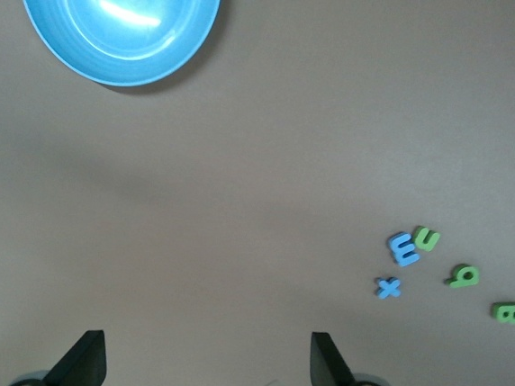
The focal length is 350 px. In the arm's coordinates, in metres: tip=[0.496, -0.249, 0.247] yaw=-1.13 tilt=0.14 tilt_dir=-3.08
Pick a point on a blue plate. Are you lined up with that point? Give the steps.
Blue plate: at (117, 42)
Going straight down, the gripper lands at: (232, 225)
Gap right in the picture ≈ -0.116 m
Gap up in the picture ≈ 0.200 m
Picture right, in the arm's axes = (cos(yaw), sin(yaw)) = (cos(-1.13), sin(-1.13)) = (0.427, -0.904)
Picture up, in the arm's axes = (-sin(yaw), cos(yaw)) = (0.904, 0.427)
Move = gap right × picture right + gap up × picture up = -0.116 × (0.427, -0.904) + 0.200 × (0.904, 0.427) = (0.131, 0.190) m
Goal = tip + move = (0.496, -0.249) + (0.131, 0.190) = (0.627, -0.059) m
Distance to move = √(0.131² + 0.190²) = 0.231 m
Lined up (within 0.02 m)? 0.231 ≥ 0.02, so no
